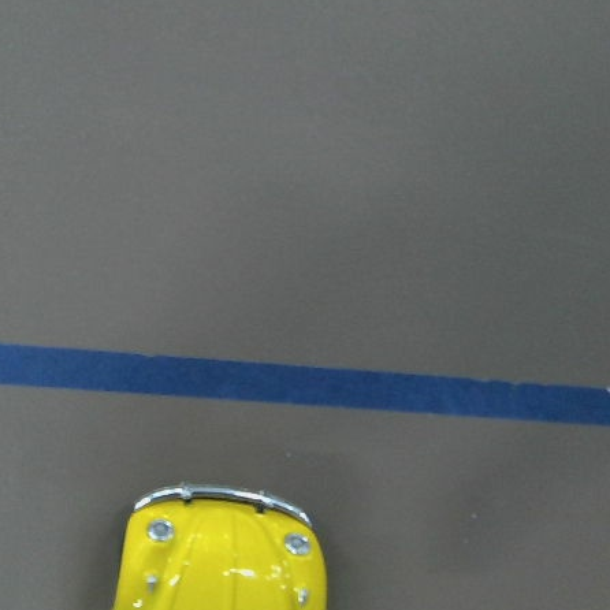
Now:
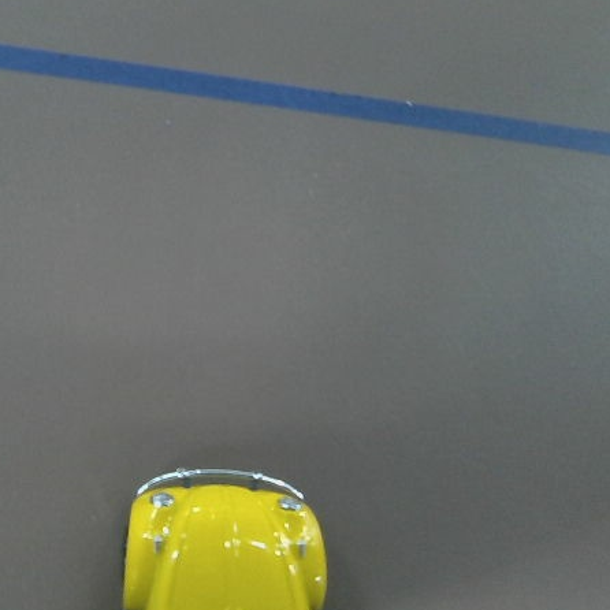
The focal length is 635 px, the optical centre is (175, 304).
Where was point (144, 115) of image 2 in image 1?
[257, 437]
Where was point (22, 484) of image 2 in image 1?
out of view
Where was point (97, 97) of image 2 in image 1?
[196, 416]
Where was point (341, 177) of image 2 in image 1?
[504, 504]
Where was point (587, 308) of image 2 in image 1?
out of view
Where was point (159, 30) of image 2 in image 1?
[278, 297]
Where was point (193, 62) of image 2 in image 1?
[324, 346]
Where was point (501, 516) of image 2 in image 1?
out of view
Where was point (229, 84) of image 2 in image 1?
[370, 376]
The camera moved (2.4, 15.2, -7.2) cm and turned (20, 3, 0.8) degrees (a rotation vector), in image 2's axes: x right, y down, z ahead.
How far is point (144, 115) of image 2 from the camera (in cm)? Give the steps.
Match in image 1: (257, 437)
Lens distortion: small
Without the rotation = (257, 437) rotated by (-20, -3, -0.8) degrees = (237, 695)
Parallax in y = 695 - 115 = 580 px
Pixels from centre = 695 - 304 = 391 px
Depth = (focal length * move down - pixels from centre * move ahead) / parallax = (635 * 15.2 - 391 * (-7.2)) / 580 = (9652 - (-2815.2)) / 580 = 12467.2 / 580 = 21.5 cm
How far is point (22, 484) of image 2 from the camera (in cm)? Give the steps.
Match in image 1: out of view, so can't triangulate
Depth by eye: about 17.1 cm
